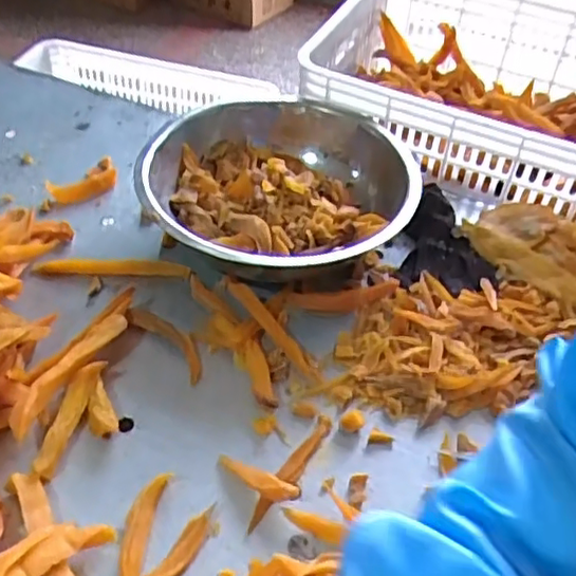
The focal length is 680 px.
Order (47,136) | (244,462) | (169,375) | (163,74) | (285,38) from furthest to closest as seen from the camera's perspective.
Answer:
(285,38) → (163,74) → (47,136) → (169,375) → (244,462)

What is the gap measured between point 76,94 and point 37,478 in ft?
1.979

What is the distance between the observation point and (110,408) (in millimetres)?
593

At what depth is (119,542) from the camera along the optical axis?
0.525m

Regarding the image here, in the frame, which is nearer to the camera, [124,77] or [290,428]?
[290,428]

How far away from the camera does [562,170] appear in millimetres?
774

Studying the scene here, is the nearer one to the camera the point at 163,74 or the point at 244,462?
the point at 244,462

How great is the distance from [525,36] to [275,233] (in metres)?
0.592

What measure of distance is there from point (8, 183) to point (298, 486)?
52.0 cm

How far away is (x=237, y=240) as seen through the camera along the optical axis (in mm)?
725

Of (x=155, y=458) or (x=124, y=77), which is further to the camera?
(x=124, y=77)

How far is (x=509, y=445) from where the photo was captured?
36.7cm

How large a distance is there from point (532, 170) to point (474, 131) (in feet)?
0.274

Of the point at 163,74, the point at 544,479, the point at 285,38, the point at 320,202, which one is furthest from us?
the point at 285,38

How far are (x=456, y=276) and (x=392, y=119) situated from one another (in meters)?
0.217

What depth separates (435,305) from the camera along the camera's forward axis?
27.55 inches

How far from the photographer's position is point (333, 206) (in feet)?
2.466

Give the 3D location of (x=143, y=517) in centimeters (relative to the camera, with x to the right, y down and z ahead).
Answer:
(-11.3, 18.0, 53.8)

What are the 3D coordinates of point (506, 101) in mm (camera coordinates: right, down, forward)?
(295, -251, 921)

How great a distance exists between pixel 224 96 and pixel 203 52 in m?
1.413

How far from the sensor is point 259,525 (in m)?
0.540

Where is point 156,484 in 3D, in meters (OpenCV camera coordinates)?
(-0.105, 0.158, 0.550)

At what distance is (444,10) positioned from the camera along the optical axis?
3.475ft
